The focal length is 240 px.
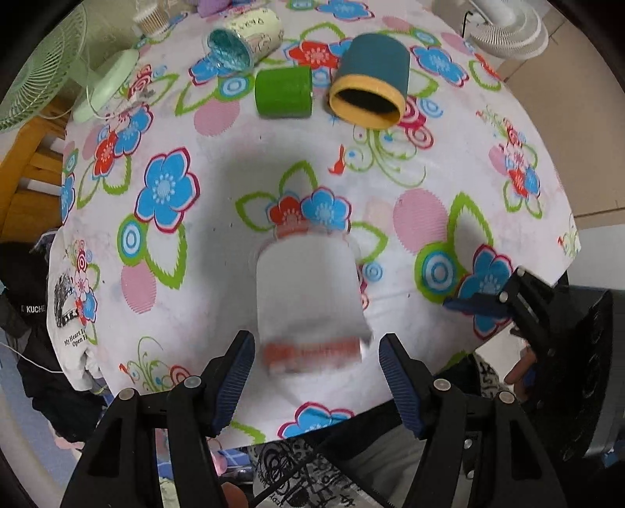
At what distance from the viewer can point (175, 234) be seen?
0.667 ft

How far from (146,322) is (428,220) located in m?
0.300

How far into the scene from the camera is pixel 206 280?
0.204 meters

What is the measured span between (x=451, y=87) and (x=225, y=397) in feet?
1.164

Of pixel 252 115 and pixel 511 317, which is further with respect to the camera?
pixel 252 115

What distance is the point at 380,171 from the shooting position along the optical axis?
0.648 ft

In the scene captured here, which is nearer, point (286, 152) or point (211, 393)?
point (211, 393)

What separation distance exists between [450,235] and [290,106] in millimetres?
185

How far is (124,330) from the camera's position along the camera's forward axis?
0.207 m

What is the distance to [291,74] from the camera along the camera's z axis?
14.7 cm

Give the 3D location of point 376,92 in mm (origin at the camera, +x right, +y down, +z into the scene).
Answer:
(48, -139, 142)

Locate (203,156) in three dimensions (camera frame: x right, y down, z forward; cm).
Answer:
(-11.1, -11.6, 20.0)

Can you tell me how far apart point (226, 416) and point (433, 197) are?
0.225 metres

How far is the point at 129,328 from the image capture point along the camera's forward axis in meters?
0.207

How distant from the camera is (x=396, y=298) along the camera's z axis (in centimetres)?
20.0

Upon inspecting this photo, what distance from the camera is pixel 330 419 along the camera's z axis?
8.01 inches

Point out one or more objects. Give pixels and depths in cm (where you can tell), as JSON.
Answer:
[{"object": "flowered tablecloth", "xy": [430, 203], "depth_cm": 19.7}, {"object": "white paper wrap", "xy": [309, 297]}]
